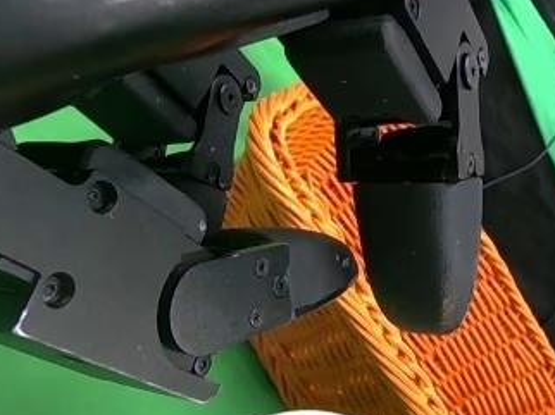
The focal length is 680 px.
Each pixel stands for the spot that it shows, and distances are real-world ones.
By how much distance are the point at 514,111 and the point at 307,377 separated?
0.65 m

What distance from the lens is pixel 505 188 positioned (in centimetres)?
91.4

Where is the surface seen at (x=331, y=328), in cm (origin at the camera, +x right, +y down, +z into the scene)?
(2.5, 5.5, 31.3)

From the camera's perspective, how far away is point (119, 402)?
29.8 cm

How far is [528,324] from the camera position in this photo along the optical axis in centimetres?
46.5

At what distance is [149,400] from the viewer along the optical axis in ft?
1.01

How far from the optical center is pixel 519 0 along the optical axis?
948 millimetres

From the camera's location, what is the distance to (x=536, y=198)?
0.91 metres

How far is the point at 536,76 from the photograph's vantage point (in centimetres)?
88.3

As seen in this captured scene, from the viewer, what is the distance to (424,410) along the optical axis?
29.2 cm

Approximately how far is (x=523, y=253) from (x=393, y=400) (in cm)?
70.9

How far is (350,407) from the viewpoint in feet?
1.07

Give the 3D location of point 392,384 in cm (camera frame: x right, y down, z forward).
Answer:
(5.0, 7.7, 29.1)

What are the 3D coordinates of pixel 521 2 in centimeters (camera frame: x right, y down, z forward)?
(36.1, -30.6, 95.3)
